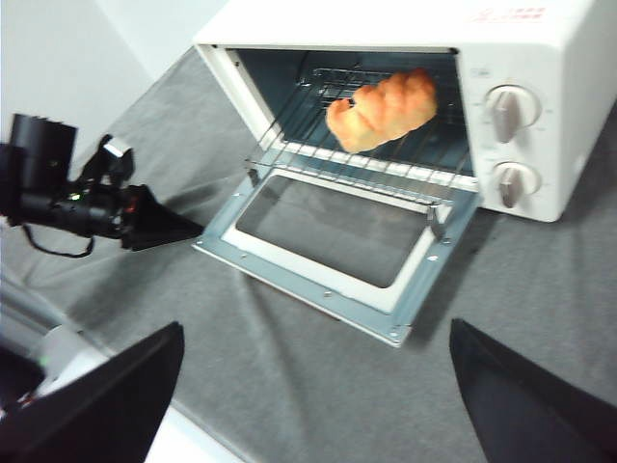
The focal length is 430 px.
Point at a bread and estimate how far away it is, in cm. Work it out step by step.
Pixel: (388, 110)
Edge pixels: (332, 132), (435, 89)
Apparent span = sqrt((435 - 332)**2 + (132 - 89)**2) = 112 px
Physical span ~ 10.5 cm
Distance = focal length * physical span / apparent span = 430 * 10.5 / 112 = 40.3 cm
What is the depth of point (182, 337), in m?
0.123
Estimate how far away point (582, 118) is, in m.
0.322
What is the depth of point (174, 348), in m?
0.115
